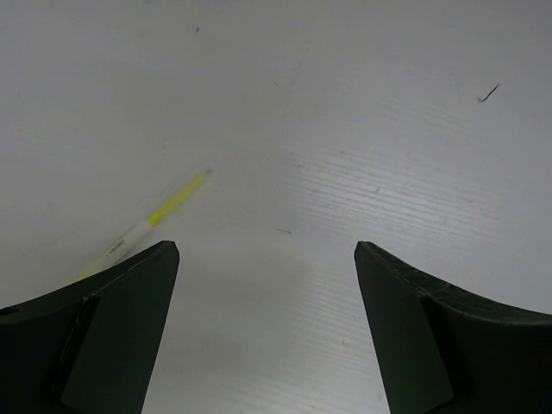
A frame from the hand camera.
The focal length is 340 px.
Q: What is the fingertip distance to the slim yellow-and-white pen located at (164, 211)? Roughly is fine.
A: 96 mm
